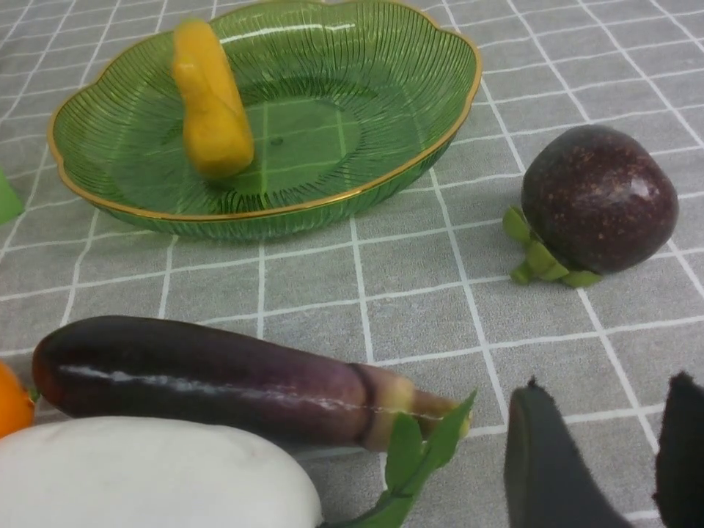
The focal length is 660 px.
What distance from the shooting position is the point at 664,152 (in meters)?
0.359

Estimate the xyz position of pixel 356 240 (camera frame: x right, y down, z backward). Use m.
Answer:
(0.002, -0.012, -0.339)

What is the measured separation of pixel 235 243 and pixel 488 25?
27.5 cm

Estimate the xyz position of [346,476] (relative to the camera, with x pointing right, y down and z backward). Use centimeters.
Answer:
(-0.2, 7.8, -24.2)

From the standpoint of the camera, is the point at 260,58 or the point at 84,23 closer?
the point at 260,58

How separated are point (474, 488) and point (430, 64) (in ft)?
0.901

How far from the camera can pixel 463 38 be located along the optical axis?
0.394m

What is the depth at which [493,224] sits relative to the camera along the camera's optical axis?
334 millimetres

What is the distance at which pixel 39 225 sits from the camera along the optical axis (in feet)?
1.260

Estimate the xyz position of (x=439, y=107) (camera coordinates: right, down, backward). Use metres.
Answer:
(0.052, -0.093, -0.396)

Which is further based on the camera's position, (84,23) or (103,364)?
(84,23)

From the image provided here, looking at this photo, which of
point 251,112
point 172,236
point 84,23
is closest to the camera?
point 172,236

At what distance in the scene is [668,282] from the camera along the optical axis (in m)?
0.292

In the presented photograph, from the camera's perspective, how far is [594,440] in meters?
0.241

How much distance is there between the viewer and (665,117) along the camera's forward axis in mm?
382

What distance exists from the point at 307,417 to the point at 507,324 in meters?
0.103

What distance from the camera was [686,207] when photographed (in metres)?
0.326

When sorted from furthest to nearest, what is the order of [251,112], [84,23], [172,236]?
1. [84,23]
2. [251,112]
3. [172,236]

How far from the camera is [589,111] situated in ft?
1.302

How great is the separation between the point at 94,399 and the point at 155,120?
25.3 centimetres

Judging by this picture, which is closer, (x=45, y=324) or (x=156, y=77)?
(x=45, y=324)

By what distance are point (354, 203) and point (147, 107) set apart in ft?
0.665

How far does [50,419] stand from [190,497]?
4.69 inches
